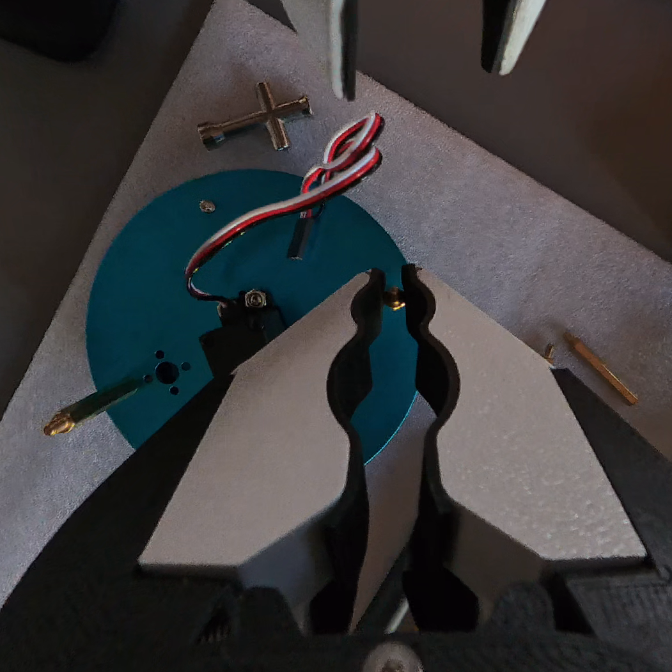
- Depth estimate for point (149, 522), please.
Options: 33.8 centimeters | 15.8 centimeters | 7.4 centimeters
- 7.4 centimeters
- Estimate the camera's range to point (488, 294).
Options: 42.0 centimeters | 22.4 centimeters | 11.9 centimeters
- 22.4 centimeters
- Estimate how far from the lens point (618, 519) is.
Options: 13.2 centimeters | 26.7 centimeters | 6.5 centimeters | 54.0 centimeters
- 6.5 centimeters
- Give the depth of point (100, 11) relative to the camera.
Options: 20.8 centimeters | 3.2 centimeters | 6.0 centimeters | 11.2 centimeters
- 20.8 centimeters
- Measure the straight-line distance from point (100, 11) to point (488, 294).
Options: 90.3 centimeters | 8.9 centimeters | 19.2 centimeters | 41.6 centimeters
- 19.2 centimeters
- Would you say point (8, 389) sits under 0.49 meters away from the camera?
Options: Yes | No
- Yes
